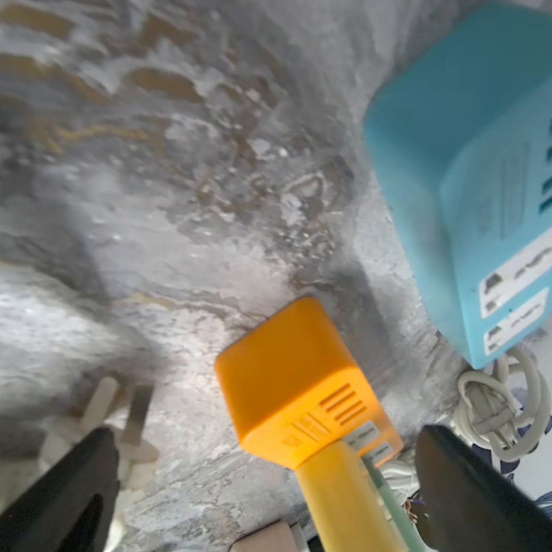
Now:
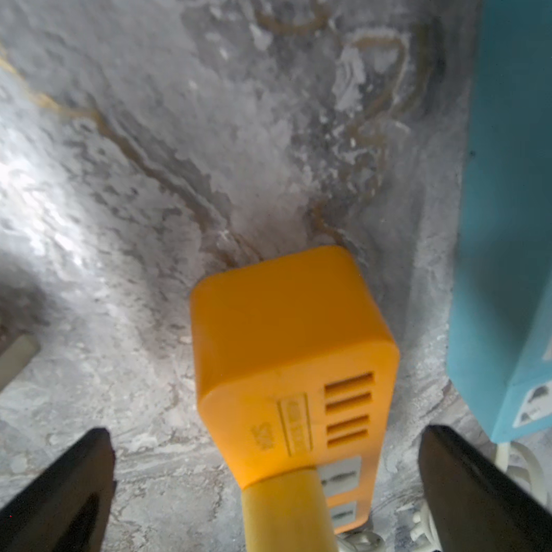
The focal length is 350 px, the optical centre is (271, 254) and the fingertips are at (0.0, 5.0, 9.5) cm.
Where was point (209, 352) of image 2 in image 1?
[236, 410]
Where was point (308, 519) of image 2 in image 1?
[342, 476]
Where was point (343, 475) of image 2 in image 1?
[365, 433]
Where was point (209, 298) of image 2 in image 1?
[227, 370]
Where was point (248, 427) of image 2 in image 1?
[279, 442]
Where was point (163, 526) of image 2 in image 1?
[251, 497]
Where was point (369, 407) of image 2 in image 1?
[359, 397]
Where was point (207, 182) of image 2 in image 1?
[217, 295]
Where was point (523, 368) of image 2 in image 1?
[471, 328]
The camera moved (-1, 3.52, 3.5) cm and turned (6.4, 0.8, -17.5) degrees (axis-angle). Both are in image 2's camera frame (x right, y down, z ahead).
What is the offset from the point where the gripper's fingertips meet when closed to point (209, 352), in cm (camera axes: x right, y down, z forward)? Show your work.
Same point in image 1: (236, 410)
Lens distortion: small, but non-square pixels can throw off triangulation
Depth ≈ 8.0 cm
Right of the camera = (x - centre x) · depth / focal length = (209 - 271) · 8.0 / 350 = -1.4 cm
Down from the camera = (y - centre y) · depth / focal length = (352 - 254) · 8.0 / 350 = 2.2 cm
Offset = (right, down, depth) - fingertips = (-1.4, 2.2, 8.0) - (0.0, 5.0, 9.5) = (-1.4, -2.8, -1.5) cm
Between the fingers? no
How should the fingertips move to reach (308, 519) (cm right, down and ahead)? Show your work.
Same point in image 1: (342, 476)
Lens distortion: small, but non-square pixels can throw off triangulation
Depth ≈ 9.6 cm
Right of the camera ≈ 1.0 cm
Down from the camera ≈ 6.9 cm
Offset = (right, down, depth) - fingertips = (1.0, 6.9, 9.6) - (0.0, 5.0, 9.5) = (1.0, 1.9, 0.1) cm
Between the fingers? maybe
